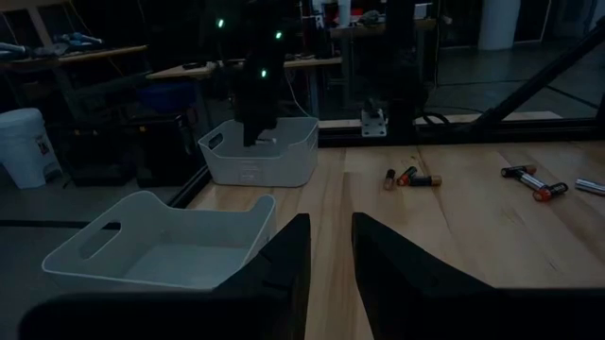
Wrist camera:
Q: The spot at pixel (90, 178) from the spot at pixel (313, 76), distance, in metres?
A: about 2.15 metres
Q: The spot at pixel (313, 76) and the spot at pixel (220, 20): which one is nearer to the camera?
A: the spot at pixel (220, 20)
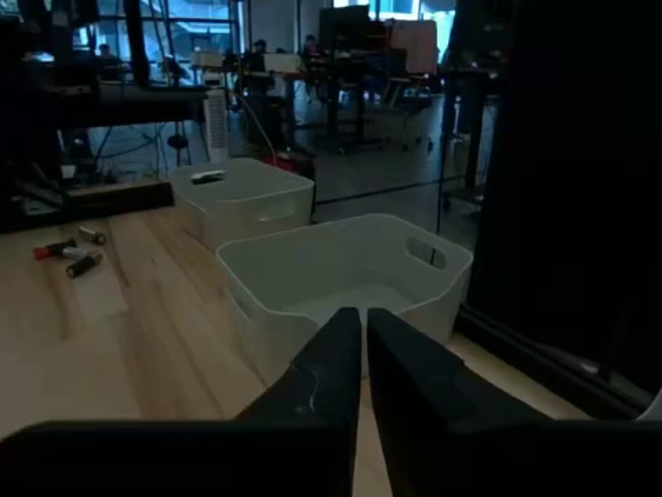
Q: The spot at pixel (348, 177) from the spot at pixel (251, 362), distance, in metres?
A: about 3.45 metres
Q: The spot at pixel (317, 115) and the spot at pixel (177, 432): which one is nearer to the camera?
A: the spot at pixel (177, 432)
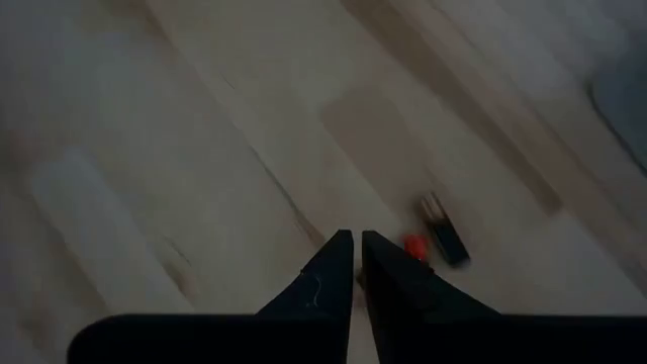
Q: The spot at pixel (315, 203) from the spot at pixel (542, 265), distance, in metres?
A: about 0.15 metres
